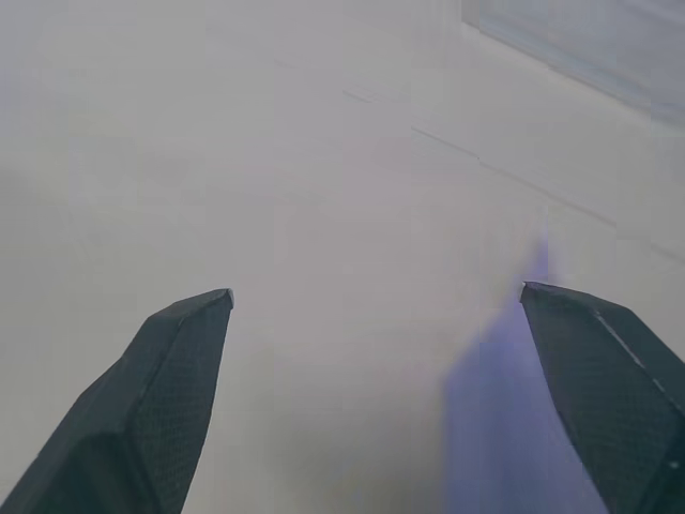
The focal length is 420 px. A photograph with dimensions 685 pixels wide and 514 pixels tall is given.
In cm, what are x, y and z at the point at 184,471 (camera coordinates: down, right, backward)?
(3.7, -2.7, -7.1)

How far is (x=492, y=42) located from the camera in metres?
0.299

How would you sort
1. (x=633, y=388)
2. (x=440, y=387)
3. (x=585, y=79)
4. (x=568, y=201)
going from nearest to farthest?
(x=633, y=388) < (x=440, y=387) < (x=568, y=201) < (x=585, y=79)

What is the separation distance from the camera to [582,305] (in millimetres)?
76

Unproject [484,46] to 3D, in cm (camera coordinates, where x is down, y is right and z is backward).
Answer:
(-14.7, 10.0, -29.5)

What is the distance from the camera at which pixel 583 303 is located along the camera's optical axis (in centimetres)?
7.6

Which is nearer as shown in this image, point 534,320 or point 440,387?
point 534,320

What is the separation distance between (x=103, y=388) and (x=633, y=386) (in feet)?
0.262

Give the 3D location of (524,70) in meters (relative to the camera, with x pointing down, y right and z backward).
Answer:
(-0.126, 0.125, -0.285)

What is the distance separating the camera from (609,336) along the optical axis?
6.8 cm

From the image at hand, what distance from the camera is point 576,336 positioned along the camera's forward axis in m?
0.078

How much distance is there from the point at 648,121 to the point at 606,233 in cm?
11.8

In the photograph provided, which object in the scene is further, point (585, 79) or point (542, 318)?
point (585, 79)

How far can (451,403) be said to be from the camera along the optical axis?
0.134 meters

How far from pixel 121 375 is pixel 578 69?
33.9 cm

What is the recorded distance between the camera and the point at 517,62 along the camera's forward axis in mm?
289

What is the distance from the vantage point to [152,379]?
62 mm

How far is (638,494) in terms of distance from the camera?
0.204 ft

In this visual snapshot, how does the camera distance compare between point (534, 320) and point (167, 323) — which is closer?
point (167, 323)

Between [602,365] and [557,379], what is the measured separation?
0.016m

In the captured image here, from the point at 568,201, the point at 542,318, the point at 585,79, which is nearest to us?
the point at 542,318
